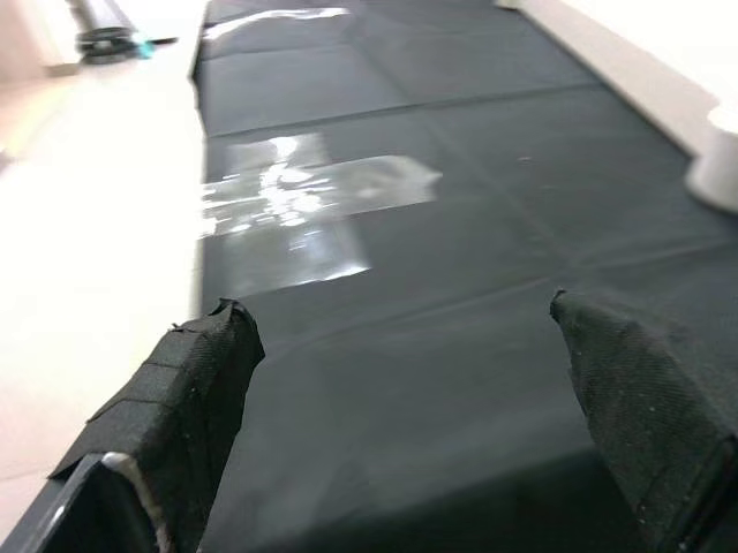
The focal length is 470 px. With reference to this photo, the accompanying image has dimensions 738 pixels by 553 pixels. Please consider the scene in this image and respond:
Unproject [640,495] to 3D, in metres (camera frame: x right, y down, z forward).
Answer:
(0.041, 0.033, 0.074)

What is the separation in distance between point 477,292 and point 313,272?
7.3 cm

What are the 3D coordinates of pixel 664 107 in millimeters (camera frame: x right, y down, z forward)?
(205, -121, 332)

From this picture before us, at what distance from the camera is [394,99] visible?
0.376 m

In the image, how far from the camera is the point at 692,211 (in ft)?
0.788

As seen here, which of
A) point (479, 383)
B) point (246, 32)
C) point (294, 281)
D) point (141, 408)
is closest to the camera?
point (141, 408)

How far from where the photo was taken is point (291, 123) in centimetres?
35.0

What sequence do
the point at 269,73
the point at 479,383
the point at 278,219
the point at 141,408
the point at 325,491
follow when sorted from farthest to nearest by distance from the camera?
the point at 269,73, the point at 278,219, the point at 479,383, the point at 325,491, the point at 141,408

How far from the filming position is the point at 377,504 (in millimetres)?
137

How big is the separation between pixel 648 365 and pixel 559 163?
24.0cm

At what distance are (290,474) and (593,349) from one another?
3.81 inches

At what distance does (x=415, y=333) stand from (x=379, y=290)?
0.030 meters

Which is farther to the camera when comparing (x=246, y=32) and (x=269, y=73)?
(x=246, y=32)

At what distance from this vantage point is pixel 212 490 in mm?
78

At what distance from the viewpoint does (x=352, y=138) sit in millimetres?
325

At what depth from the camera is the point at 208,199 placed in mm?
271

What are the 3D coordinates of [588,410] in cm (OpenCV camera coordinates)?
(4.1, 2.5, 9.0)

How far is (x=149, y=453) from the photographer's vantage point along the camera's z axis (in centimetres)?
6.0

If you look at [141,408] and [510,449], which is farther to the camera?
[510,449]

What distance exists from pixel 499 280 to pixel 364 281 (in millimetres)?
59

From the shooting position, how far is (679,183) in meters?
0.262

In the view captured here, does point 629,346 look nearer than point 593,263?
Yes
